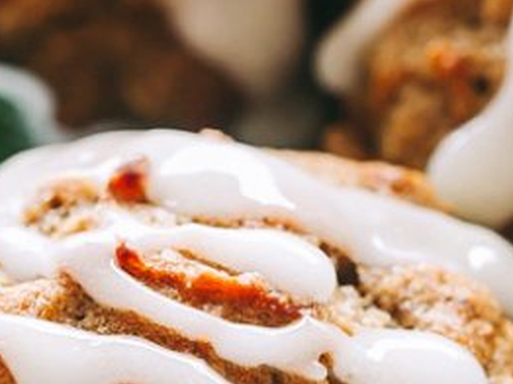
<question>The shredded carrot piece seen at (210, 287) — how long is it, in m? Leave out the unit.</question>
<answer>0.015</answer>
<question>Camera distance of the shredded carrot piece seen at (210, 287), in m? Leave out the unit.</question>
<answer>0.214</answer>
